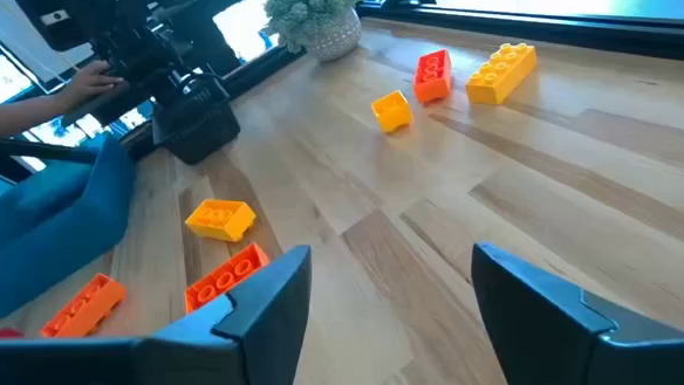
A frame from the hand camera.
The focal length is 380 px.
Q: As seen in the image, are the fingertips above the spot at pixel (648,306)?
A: yes
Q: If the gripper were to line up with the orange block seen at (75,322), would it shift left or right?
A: left
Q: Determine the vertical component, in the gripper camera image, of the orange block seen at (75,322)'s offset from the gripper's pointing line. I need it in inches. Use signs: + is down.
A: 6.5
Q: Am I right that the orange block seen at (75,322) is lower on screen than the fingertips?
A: yes
